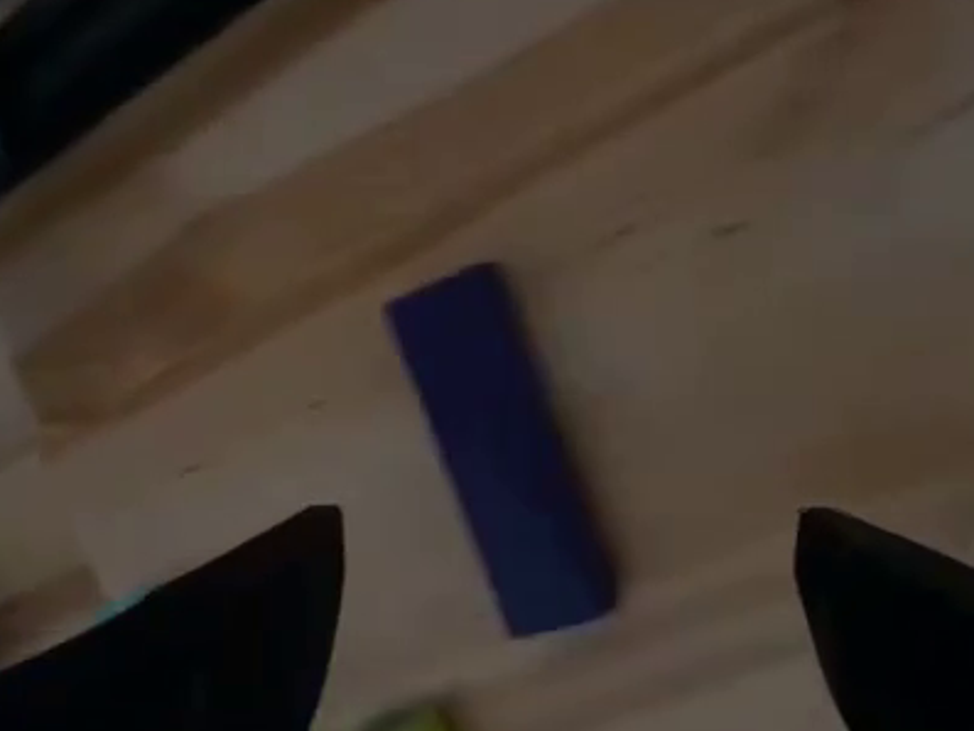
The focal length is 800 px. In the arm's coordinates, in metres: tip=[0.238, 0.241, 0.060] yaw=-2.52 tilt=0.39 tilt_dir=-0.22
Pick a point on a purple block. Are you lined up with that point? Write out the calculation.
Purple block: at (499, 442)
Where the gripper would land: (624, 489)
Gap right in the picture ≈ -0.023 m
Gap up in the picture ≈ 0.010 m
Picture right, in the arm's axes = (cos(yaw), sin(yaw)) = (cos(-2.52), sin(-2.52)) = (-0.813, -0.582)
Picture up, in the arm's axes = (-sin(yaw), cos(yaw)) = (0.582, -0.813)
Move = gap right · picture right + gap up · picture up = -0.023 · (-0.813, -0.582) + 0.010 · (0.582, -0.813) = (0.025, 0.005) m
Goal = tip + move = (0.238, 0.241) + (0.025, 0.005) = (0.263, 0.246) m
Distance to move = √(0.025² + 0.005²) = 0.025 m
Lined up (within 0.02 m)? 0.025 ≥ 0.02, so no
